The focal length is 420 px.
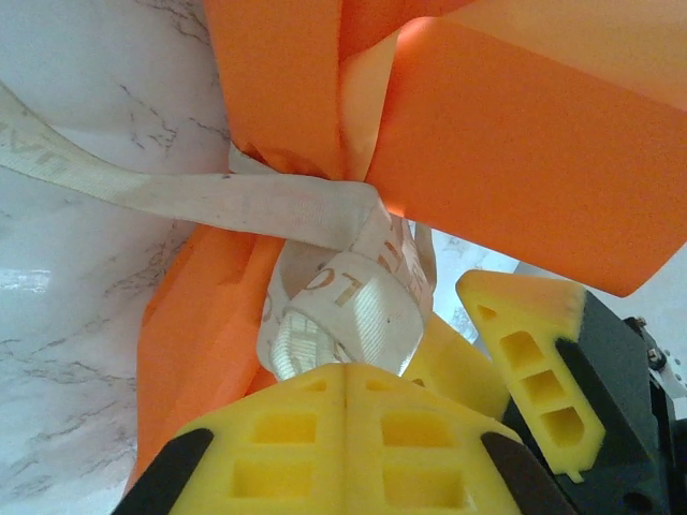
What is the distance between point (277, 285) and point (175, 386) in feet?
0.165

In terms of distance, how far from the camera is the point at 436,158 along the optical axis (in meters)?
0.123

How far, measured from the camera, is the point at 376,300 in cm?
11.4

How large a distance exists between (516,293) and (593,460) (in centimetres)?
4.8

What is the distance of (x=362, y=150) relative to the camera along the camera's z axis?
12.9 centimetres

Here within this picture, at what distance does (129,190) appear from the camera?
14.7 cm

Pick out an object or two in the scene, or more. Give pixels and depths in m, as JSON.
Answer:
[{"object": "crumpled orange folds", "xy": [284, 107], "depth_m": 0.122}]

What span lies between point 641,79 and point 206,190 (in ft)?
0.404

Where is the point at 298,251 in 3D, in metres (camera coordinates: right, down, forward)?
(-0.014, -0.001, 0.133)

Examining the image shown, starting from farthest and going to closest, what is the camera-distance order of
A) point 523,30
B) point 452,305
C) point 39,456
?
1. point 452,305
2. point 39,456
3. point 523,30

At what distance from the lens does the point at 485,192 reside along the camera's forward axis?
0.122 m

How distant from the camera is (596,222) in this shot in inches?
4.36

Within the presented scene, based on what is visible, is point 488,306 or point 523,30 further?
point 488,306

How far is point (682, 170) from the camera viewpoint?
0.097 m

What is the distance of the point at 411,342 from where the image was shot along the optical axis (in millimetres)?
120

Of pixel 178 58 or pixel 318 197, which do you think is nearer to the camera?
pixel 318 197

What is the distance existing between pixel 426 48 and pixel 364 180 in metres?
0.043

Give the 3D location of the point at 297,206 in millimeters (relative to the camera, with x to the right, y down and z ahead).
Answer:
(-14, -15, 131)
